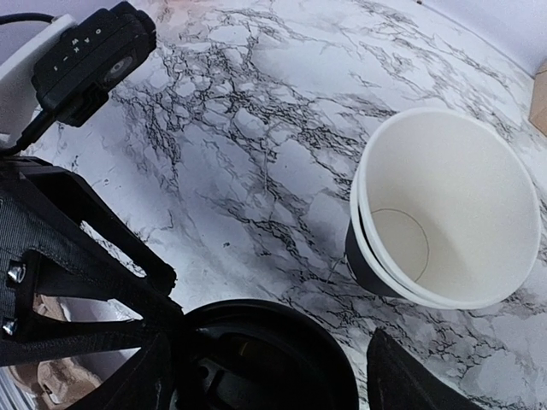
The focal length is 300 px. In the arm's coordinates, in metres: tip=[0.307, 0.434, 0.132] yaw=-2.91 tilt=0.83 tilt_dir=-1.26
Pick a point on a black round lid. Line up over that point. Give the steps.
Black round lid: at (259, 354)
Where the gripper would land: (272, 348)
Offset right in the image ~ -0.005 m
Offset up in the image ~ -0.003 m
Image right, in the arm's axes = (cos(yaw), sin(yaw)) = (cos(-2.91), sin(-2.91)) = (-0.973, -0.230)
Image up, in the arm's axes = (-sin(yaw), cos(yaw)) = (0.230, -0.973)
Move = offset right * image right + offset up * image up = -0.005 * (-0.973, -0.230) + (-0.003) * (0.230, -0.973) = (0.004, 0.004) m
New position = tip + move = (0.307, 0.434) + (0.004, 0.004) = (0.311, 0.438) m
Distance to move = sqrt(0.004**2 + 0.004**2) = 0.006 m
Lined up before moving (within 0.02 m)? 0.006 < 0.02, so yes
